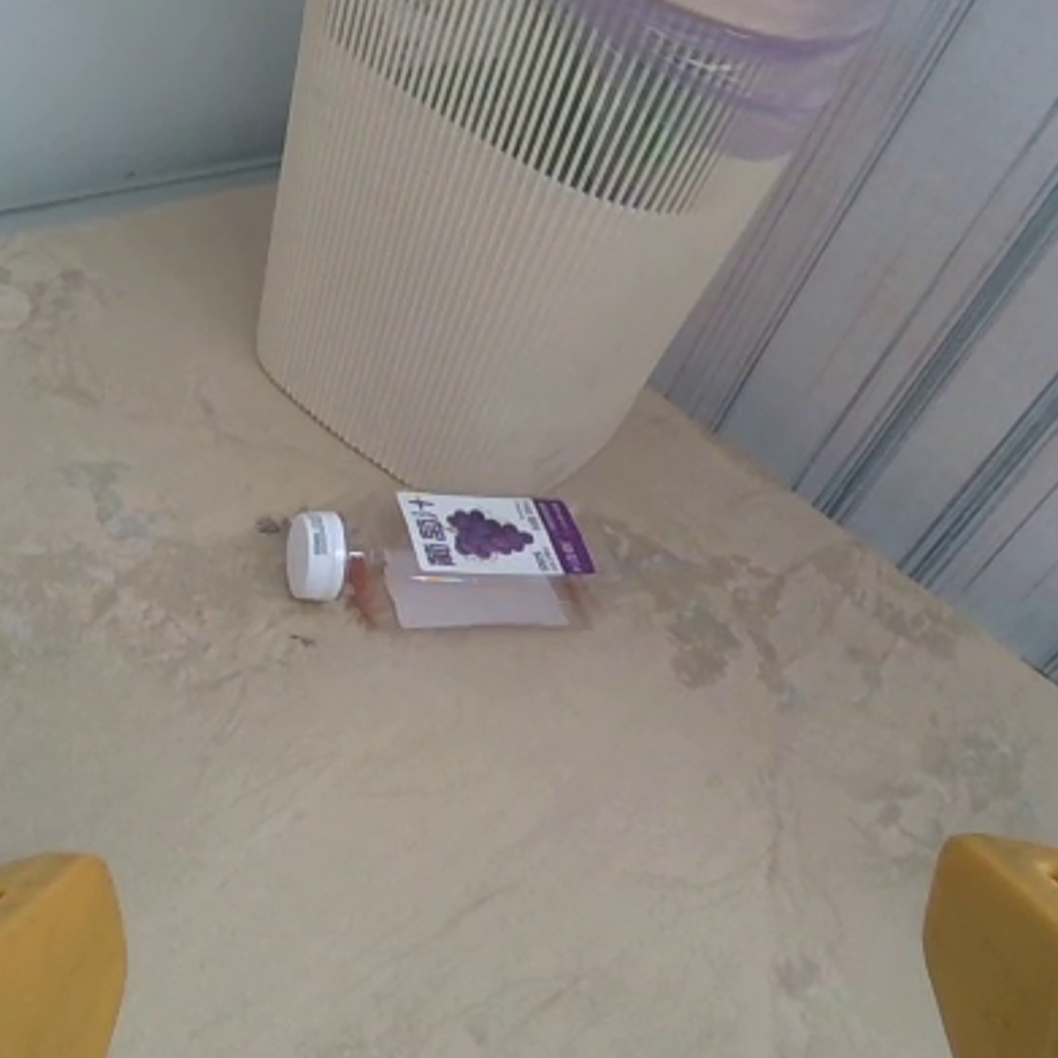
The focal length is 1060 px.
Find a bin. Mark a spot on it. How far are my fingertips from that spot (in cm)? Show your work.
Where the fingertips would meet: at (515, 889), depth ~ 9.4 cm
Bin: at (466, 269), depth ~ 47.2 cm
Forward = object depth - fingertip depth = 47.2 - 9.4 = 37.8 cm
Right of the fingertips ~ -1.8 cm
Down from the fingertips ~ -13.9 cm
Straight-line distance = sqrt(forward**2 + right**2 + down**2) = sqrt(37.8**2 + (-1.8)**2 + (-13.9)**2) = 40.3 cm
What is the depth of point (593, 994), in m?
0.399
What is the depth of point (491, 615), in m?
0.524
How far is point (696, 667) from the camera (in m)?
0.553
